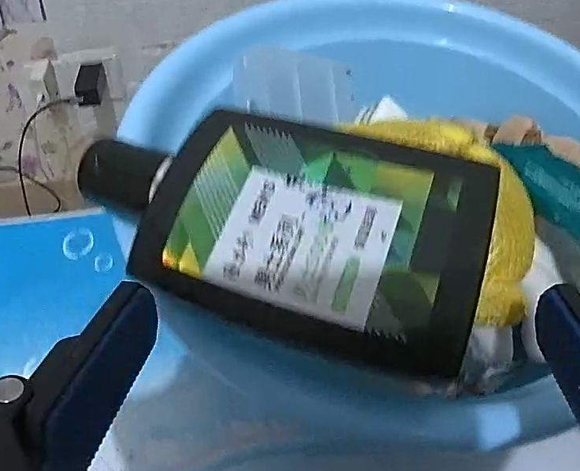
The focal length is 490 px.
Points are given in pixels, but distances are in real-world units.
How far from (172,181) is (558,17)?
0.901 m

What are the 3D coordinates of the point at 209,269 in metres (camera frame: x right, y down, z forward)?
(-0.020, 0.009, 0.120)

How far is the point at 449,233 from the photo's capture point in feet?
0.364

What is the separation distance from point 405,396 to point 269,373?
0.036 meters

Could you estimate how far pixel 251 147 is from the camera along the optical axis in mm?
133

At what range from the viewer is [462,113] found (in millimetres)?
282

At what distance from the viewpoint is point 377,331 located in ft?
0.346

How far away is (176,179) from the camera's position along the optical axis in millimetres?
132

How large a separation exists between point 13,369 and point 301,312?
0.631 ft

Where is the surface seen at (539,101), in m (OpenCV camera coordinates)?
(0.146, -0.075, 0.251)

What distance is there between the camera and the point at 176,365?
228mm

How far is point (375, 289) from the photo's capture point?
0.109m

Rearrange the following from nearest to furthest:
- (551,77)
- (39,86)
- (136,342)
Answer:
(136,342)
(551,77)
(39,86)

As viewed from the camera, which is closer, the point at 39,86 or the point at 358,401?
the point at 358,401

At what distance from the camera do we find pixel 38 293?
249 millimetres

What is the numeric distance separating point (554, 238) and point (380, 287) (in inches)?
3.97

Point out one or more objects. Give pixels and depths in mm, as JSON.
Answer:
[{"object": "blue basin", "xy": [405, 0], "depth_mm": 262}, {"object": "black bottle", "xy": [316, 245], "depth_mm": 118}]

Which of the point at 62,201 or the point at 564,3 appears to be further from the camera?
the point at 62,201
